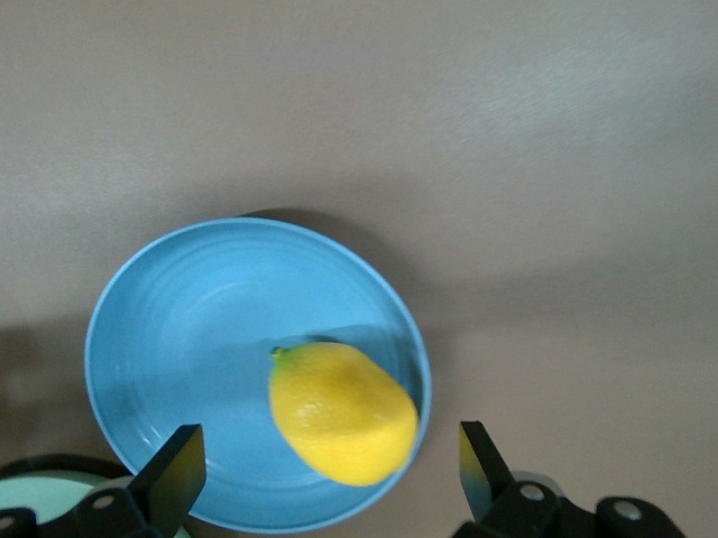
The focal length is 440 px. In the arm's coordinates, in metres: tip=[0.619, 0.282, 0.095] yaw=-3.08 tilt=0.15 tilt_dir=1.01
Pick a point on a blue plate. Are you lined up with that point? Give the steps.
Blue plate: at (191, 337)
Spot straight below the gripper: (348, 365)
Error right in the picture: about -0.098 m
Error up in the picture: about -0.002 m
Picture right, in the arm's axes = (cos(yaw), sin(yaw)) = (cos(-3.08), sin(-3.08)) = (-0.998, -0.062)
Picture up, in the arm's axes = (-sin(yaw), cos(yaw)) = (0.062, -0.998)
Move = error right * picture right + error up * picture up = -0.098 * (-0.998, -0.062) + (-0.002) * (0.062, -0.998) = (0.098, 0.008) m
New position = tip + move = (0.619, 0.282) + (0.098, 0.008) = (0.717, 0.290) m
Distance to move = sqrt(0.098^2 + 0.008^2) = 0.098 m
Lined up (within 0.02 m)? 0.098 >= 0.02, so no
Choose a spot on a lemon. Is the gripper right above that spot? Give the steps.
Lemon: at (342, 414)
Spot straight below the gripper: (348, 365)
Error right in the picture: about -0.001 m
Error up in the picture: about -0.017 m
Picture right, in the arm's axes = (cos(yaw), sin(yaw)) = (cos(-3.08), sin(-3.08)) = (-0.998, -0.062)
Picture up, in the arm's axes = (-sin(yaw), cos(yaw)) = (0.062, -0.998)
Move = error right * picture right + error up * picture up = -0.001 * (-0.998, -0.062) + (-0.017) * (0.062, -0.998) = (0.000, 0.017) m
New position = tip + move = (0.619, 0.282) + (0.000, 0.017) = (0.619, 0.299) m
Distance to move = sqrt(0.000^2 + 0.017^2) = 0.017 m
Lined up (within 0.02 m)? 0.017 < 0.02, so yes
